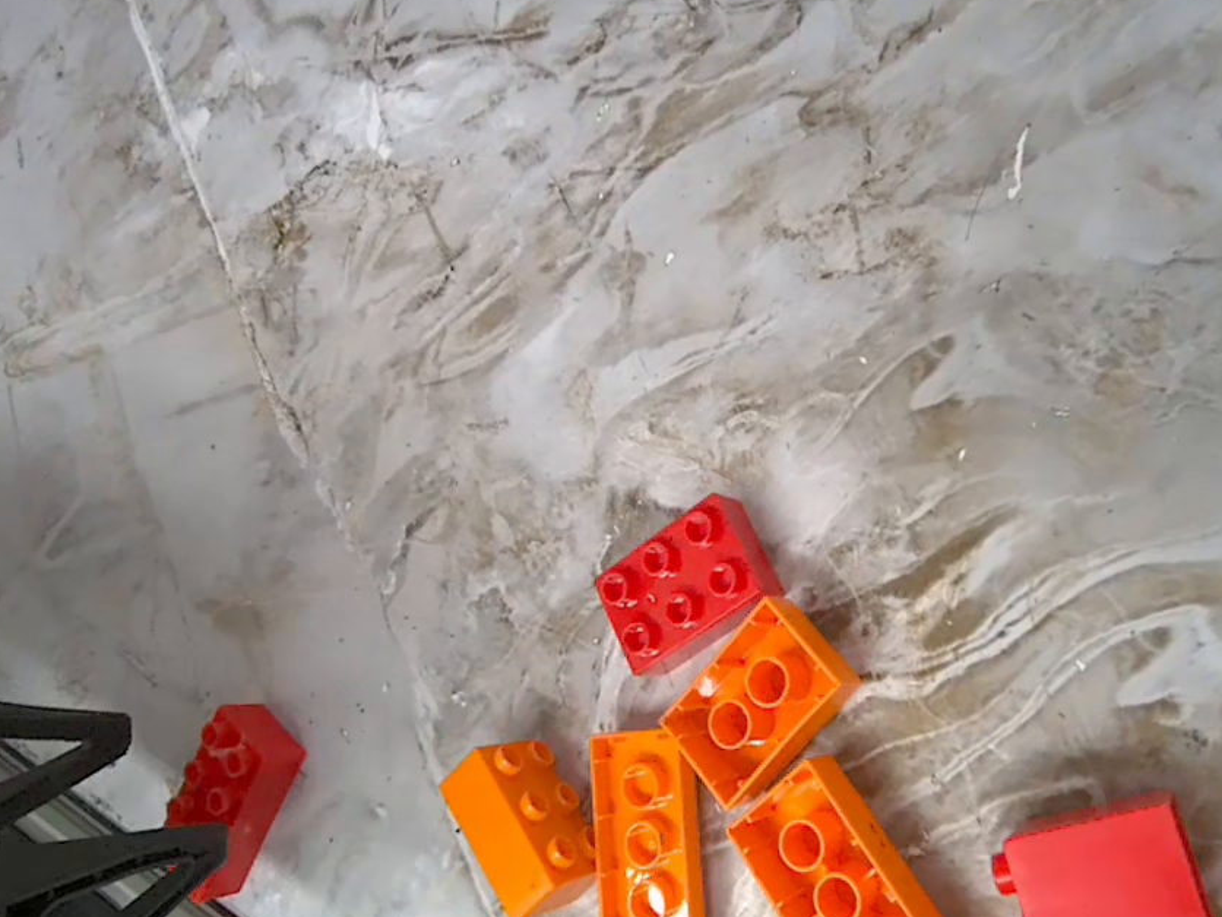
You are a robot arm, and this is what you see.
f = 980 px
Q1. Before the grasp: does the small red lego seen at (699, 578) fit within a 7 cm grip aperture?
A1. Yes.

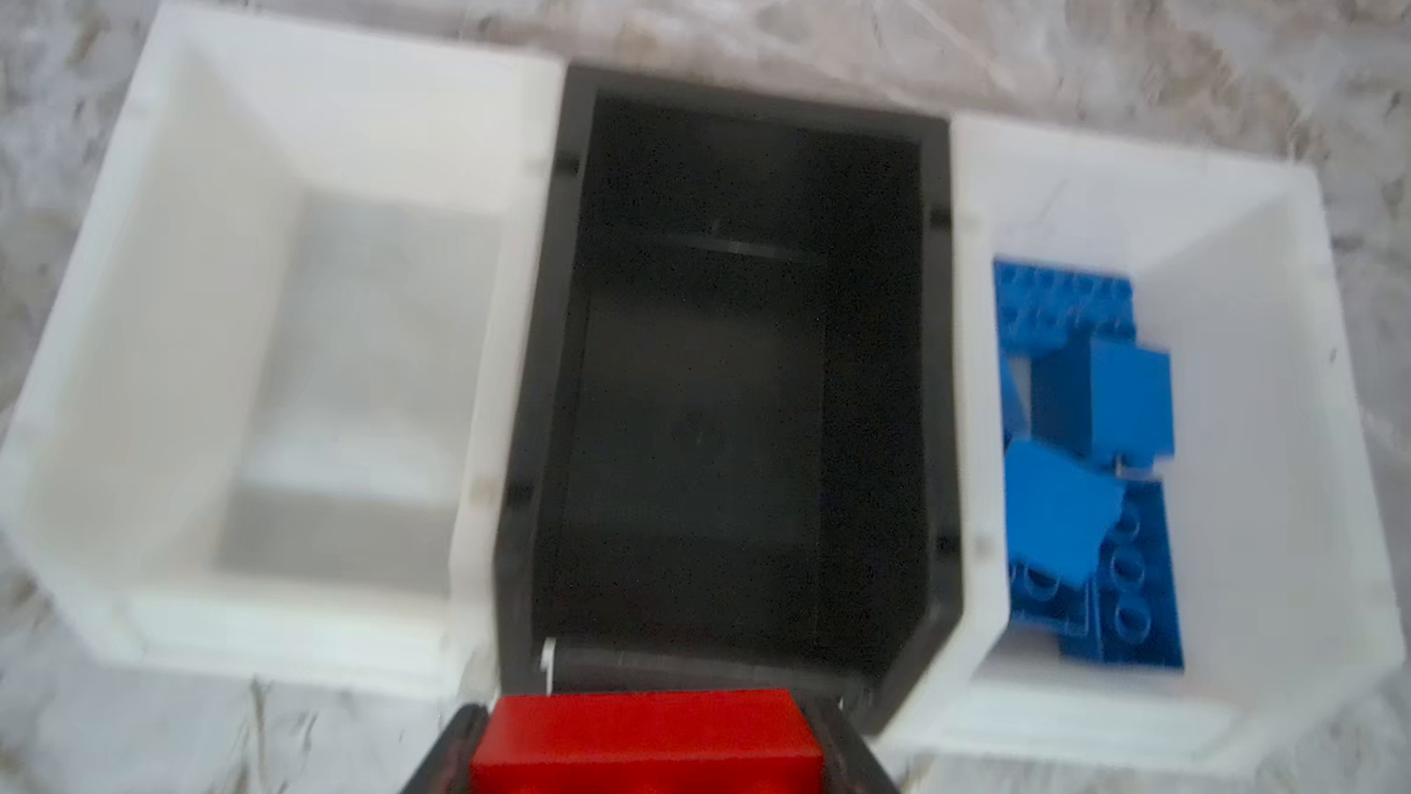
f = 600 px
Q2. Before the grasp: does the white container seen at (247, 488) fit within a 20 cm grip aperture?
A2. Yes.

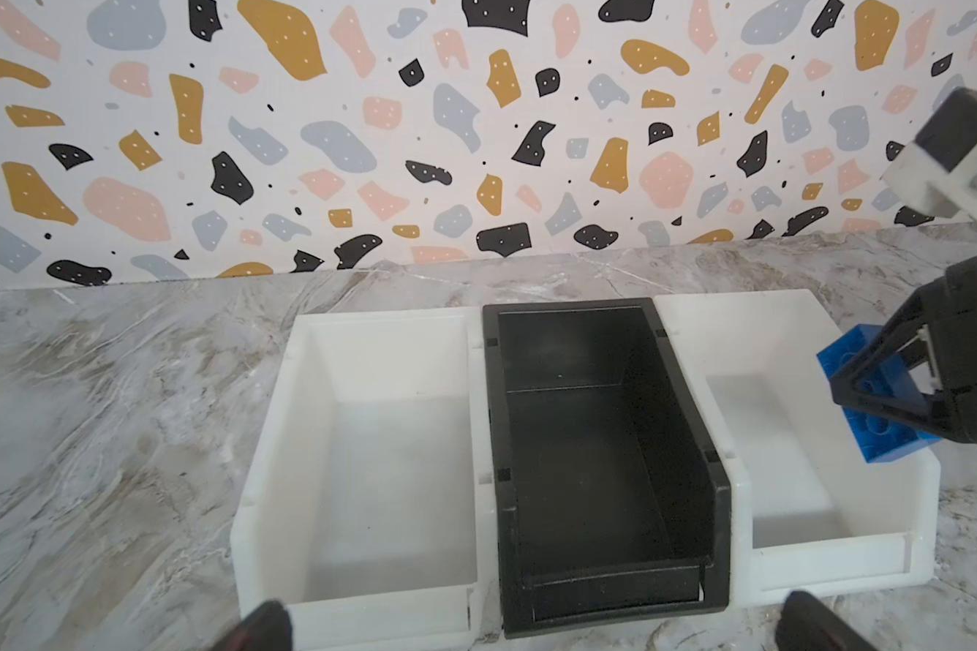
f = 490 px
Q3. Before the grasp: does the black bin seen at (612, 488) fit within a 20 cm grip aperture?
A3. Yes.

